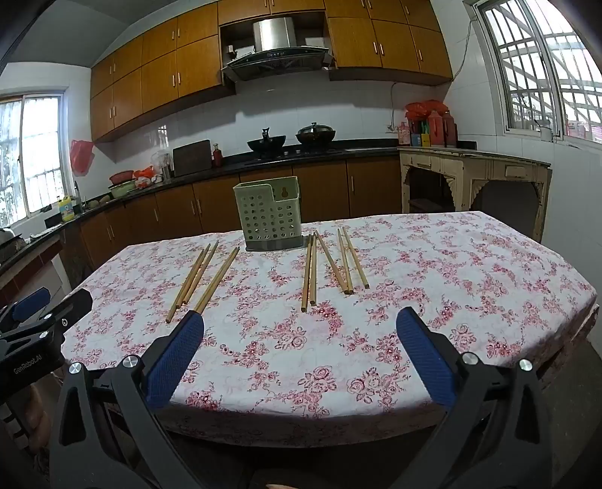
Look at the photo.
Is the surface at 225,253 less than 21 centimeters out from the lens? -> No.
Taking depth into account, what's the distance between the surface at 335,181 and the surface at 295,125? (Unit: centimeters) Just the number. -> 78.4
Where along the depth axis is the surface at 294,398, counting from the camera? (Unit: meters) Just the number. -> 0.184
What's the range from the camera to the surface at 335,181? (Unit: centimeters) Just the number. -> 158.7
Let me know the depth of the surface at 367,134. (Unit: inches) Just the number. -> 76.7
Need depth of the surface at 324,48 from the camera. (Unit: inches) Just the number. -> 50.5
